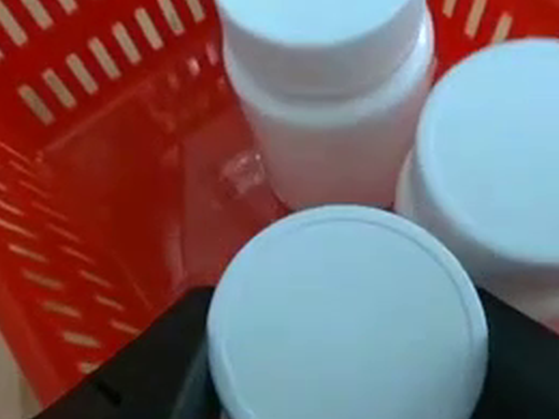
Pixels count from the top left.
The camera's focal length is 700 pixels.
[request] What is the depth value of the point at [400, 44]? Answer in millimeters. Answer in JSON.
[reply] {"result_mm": 113}
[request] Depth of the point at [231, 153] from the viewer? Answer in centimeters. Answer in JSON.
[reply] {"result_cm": 18.3}
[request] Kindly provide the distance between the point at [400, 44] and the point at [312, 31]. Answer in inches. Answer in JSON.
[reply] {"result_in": 0.6}
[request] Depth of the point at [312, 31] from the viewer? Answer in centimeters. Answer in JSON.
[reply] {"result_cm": 10.8}
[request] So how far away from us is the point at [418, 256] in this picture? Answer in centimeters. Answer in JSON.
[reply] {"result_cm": 9.1}
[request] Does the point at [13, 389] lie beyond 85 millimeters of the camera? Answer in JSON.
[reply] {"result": true}
